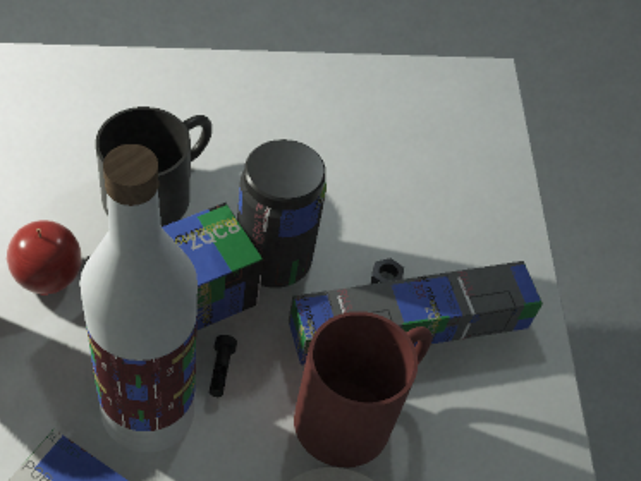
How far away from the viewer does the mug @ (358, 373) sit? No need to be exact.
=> 78 centimetres
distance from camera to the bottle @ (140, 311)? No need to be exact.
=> 58 centimetres
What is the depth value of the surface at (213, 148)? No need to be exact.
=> 93 centimetres
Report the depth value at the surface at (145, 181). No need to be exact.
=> 51 centimetres
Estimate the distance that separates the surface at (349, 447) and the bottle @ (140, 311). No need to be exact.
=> 22 centimetres
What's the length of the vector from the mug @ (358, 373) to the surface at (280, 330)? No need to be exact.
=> 8 centimetres
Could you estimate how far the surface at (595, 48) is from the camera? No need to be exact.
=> 238 centimetres
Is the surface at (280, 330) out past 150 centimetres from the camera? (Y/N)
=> N
